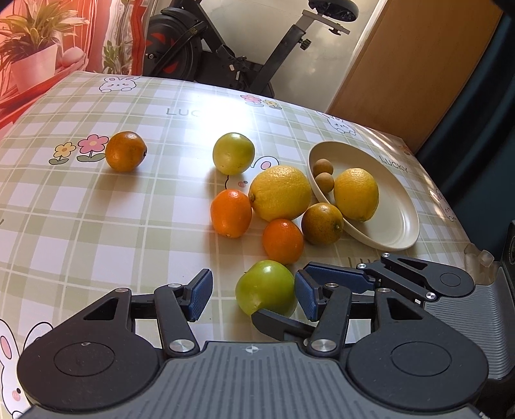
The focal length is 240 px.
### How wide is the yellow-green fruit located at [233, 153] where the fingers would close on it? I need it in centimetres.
4.4 centimetres

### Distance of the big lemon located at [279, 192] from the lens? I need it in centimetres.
20.8 centimetres

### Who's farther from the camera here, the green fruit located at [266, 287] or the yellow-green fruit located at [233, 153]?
the yellow-green fruit

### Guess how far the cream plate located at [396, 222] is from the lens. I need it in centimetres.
30.2 centimetres

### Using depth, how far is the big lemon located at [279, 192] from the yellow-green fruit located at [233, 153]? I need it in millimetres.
67 millimetres

